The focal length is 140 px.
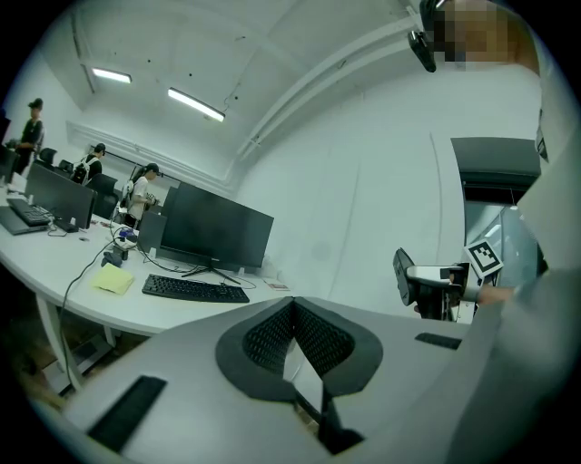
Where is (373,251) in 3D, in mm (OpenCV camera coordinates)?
(414, 98, 628)

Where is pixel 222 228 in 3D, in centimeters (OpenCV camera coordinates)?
(-38.8, -1.8, 72.8)

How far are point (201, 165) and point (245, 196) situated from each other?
1330mm

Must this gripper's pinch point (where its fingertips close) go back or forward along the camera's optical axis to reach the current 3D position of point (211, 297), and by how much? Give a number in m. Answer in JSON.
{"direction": "forward", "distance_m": 0.365}

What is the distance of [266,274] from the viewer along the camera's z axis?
40.82 inches

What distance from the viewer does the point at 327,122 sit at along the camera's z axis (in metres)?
1.338

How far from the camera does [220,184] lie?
294.6 centimetres

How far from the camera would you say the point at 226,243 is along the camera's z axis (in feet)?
2.448

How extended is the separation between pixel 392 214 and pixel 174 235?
3.624 ft

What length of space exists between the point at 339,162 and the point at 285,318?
117.5 centimetres

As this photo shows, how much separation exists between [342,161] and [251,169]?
2872 mm

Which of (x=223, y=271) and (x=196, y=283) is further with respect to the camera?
(x=223, y=271)

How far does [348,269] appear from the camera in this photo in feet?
2.293

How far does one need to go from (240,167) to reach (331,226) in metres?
3.247

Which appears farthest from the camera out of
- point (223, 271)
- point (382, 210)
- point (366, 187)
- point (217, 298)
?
point (223, 271)

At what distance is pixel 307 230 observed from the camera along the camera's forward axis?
3.407 ft

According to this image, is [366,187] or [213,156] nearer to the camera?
[366,187]

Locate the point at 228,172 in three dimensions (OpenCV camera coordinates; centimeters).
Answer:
(-151.4, -143.1, 296.5)

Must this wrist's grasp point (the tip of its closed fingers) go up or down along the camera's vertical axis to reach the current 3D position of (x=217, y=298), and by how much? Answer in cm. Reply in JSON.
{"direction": "down", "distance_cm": 21.9}

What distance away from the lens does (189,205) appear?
0.602m

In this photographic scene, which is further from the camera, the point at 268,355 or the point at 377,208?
the point at 377,208

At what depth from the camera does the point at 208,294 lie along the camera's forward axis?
0.481 metres

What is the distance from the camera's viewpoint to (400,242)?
21.23 inches

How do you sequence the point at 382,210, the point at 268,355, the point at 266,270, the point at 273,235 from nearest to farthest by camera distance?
the point at 268,355
the point at 382,210
the point at 266,270
the point at 273,235

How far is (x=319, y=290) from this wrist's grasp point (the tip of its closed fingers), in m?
0.758

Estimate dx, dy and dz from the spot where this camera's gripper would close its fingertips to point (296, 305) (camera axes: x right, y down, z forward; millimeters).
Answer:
(-4, 3, -13)

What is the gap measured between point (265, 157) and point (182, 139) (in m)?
1.966
